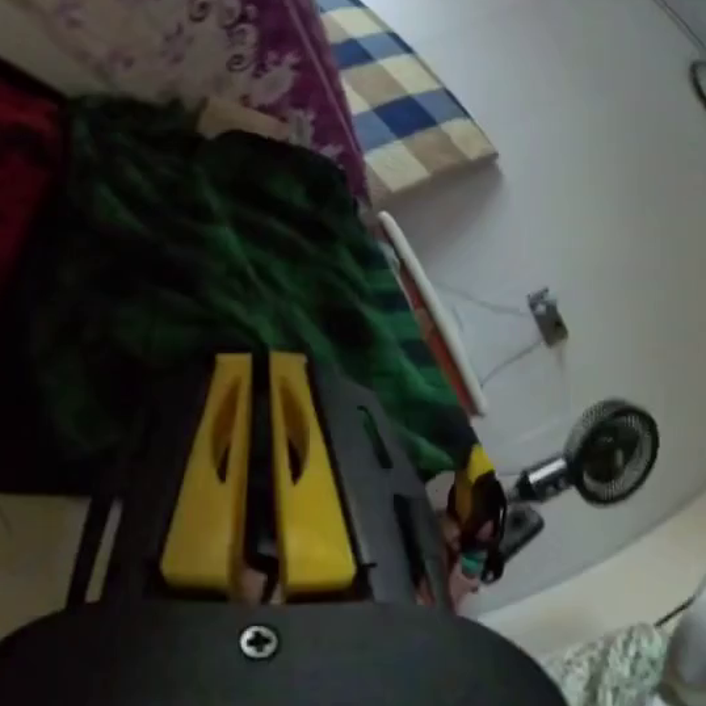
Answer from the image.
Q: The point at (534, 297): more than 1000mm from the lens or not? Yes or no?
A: Yes.
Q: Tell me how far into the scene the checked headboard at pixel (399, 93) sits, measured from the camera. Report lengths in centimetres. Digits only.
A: 156
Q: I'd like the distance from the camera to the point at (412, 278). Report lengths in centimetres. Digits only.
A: 122
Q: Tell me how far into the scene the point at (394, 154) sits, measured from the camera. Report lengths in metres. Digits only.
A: 1.54
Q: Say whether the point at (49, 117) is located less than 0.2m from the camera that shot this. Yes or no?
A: No.
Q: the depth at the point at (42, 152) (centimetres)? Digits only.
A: 28
